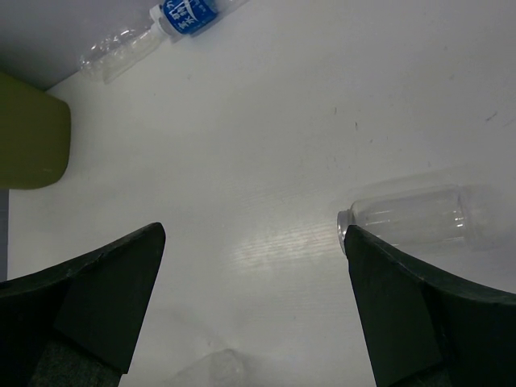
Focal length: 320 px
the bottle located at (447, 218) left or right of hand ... Right.
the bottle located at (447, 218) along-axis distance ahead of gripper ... 12.5 cm.
